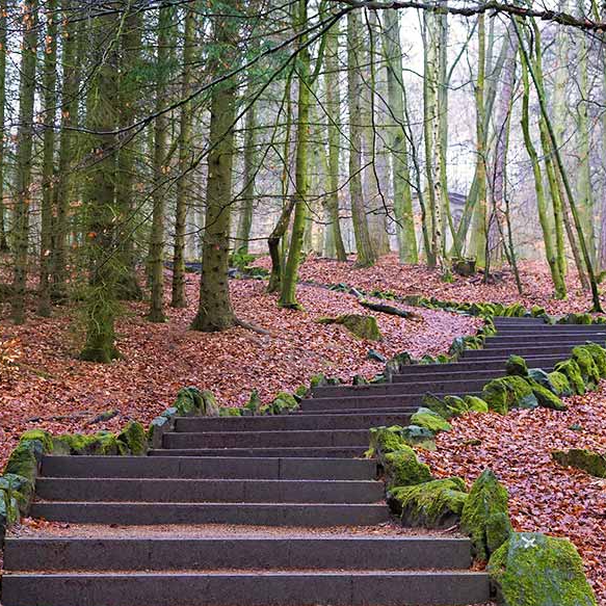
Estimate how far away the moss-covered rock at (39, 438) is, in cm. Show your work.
Edge pixels: (21, 435), (51, 445)
Actual span ≈ 29.1 cm
Span in the image = √((51 − 21)² + (445 − 435)²) = 32 px
Focal length ≈ 870 px
Depth = focal length × actual span / span in the image = 870 × 29.1 / 32 = 791.2 cm
